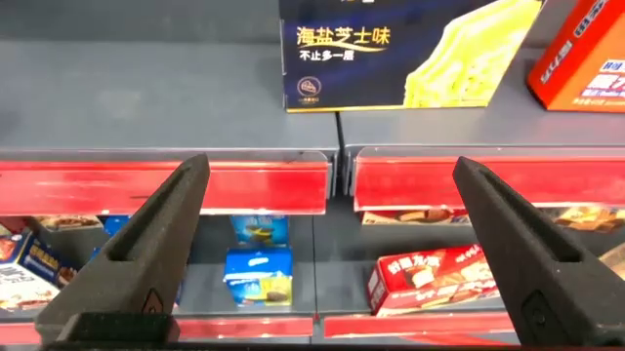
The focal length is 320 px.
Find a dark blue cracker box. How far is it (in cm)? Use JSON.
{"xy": [259, 267], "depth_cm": 45.4}
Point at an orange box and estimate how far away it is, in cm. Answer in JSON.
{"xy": [576, 79], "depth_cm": 22.5}
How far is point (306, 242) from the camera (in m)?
0.593
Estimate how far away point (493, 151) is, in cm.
21.9
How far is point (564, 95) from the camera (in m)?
0.234
